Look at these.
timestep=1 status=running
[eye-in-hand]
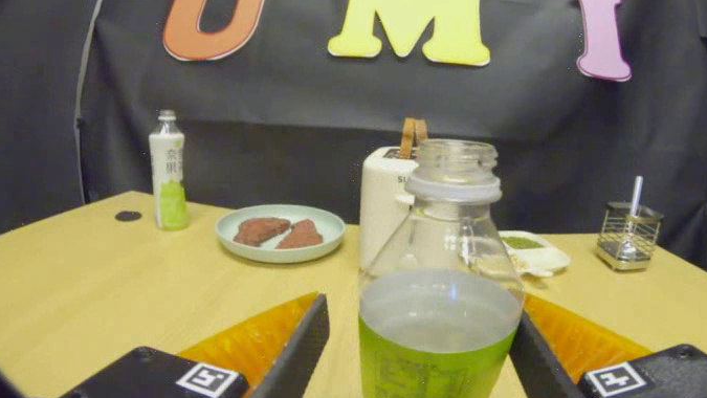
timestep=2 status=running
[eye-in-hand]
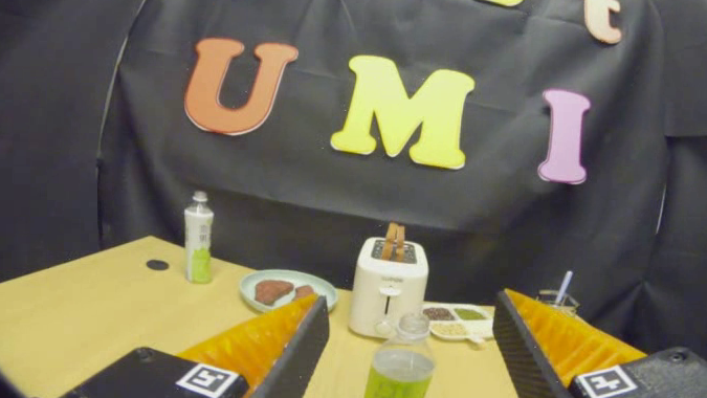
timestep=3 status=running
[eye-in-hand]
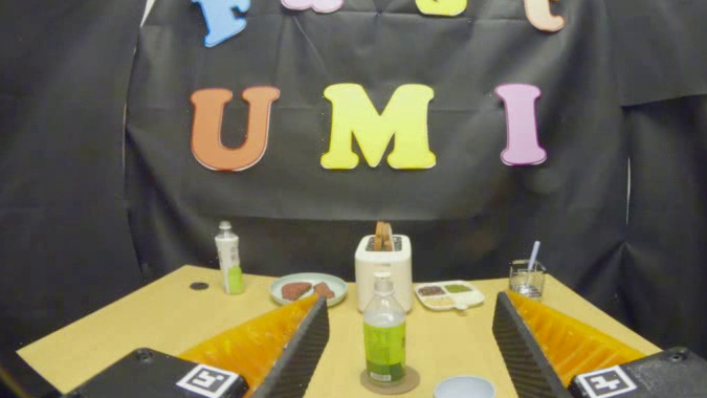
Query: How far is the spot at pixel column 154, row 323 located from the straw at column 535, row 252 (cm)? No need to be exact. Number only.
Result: 92
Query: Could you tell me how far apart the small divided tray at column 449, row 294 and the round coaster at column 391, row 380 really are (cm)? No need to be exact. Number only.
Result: 39
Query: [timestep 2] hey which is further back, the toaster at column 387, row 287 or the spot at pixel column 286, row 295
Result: spot at pixel column 286, row 295
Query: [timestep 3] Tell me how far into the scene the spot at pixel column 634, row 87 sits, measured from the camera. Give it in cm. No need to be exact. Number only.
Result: 79
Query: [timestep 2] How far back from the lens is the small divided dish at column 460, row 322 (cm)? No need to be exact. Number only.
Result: 62
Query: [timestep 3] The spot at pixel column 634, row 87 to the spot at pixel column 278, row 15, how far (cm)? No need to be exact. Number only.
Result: 130
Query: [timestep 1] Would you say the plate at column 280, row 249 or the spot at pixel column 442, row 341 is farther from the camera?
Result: plate at column 280, row 249
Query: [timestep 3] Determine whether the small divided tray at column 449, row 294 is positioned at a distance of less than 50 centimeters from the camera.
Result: No
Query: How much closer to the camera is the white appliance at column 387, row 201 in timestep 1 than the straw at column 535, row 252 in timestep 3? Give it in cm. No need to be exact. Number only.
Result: 39
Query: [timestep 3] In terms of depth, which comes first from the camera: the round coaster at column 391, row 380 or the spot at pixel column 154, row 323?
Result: round coaster at column 391, row 380
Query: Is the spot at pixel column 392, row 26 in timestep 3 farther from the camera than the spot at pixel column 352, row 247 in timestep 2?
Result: Yes
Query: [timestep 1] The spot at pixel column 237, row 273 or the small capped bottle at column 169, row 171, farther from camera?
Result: small capped bottle at column 169, row 171
